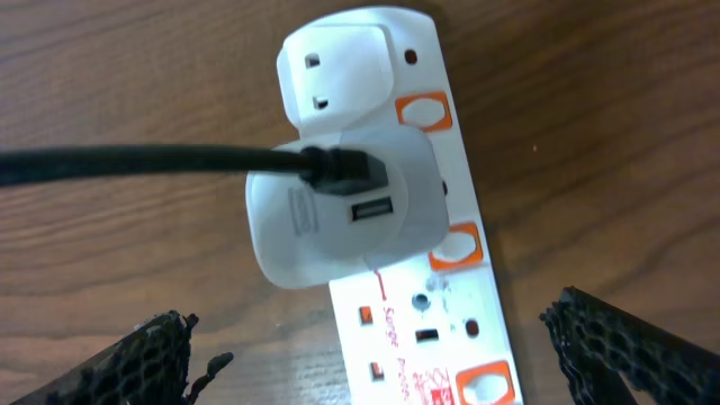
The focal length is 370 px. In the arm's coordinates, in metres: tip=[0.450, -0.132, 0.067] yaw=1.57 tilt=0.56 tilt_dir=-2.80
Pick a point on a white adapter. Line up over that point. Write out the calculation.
White adapter: pixel (326, 236)
Spot straight below the gripper: (384, 301)
Error right in the picture ≈ -0.014 m
Error up in the picture ≈ 0.025 m
Picture right, in the arm's axes = (cos(yaw), sin(yaw)) = (cos(1.57), sin(1.57)) = (0.001, 1.000)
Picture up, in the arm's axes = (-sin(yaw), cos(yaw)) = (-1.000, 0.001)
Move = error right × picture right + error up × picture up = -0.014 × (0.001, 1.000) + 0.025 × (-1.000, 0.001) = (-0.025, -0.014) m
Target = tip + move = (0.450, -0.132) + (-0.025, -0.014) = (0.425, -0.146) m
Length of the move = √((-0.025)² + (-0.014)²) = 0.029 m
Lined up to begin with (within 0.02 m)? 0.029 ≥ 0.02, so no
